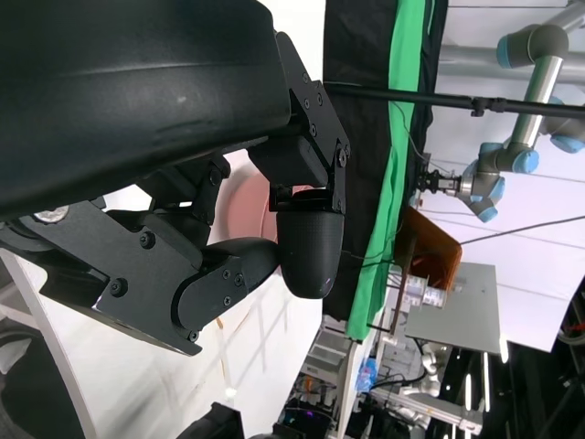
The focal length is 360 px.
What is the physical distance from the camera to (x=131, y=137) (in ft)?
0.198

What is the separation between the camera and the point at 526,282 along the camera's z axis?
2032mm

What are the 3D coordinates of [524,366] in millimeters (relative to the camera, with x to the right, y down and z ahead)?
(2926, 1894, 4629)

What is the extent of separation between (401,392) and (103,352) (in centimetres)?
270.0

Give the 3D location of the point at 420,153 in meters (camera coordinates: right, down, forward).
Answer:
(0.430, -0.232, 1.260)

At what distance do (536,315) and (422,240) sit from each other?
1396 mm

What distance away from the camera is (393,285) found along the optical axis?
4.468 ft

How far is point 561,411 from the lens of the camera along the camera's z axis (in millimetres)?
3768

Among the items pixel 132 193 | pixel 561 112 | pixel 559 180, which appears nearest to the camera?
pixel 132 193

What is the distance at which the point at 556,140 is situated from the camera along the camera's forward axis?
1.483 metres

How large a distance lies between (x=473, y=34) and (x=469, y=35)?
1.6 centimetres

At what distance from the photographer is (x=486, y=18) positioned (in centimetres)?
172.0

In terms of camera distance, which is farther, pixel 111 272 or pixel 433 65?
pixel 433 65

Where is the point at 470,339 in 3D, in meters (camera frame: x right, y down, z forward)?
(0.673, 0.468, 1.401)

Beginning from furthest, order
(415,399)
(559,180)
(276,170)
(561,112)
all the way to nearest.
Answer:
(415,399), (559,180), (561,112), (276,170)

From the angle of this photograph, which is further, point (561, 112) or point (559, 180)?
point (559, 180)

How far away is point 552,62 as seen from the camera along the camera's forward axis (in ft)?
3.629

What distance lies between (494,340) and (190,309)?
1.572 m

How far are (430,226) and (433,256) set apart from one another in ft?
0.395

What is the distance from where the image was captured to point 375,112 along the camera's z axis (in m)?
0.848

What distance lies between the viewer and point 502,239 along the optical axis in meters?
1.979

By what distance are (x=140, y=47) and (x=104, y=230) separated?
0.126 feet

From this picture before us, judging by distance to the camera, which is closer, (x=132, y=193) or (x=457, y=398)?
(x=132, y=193)
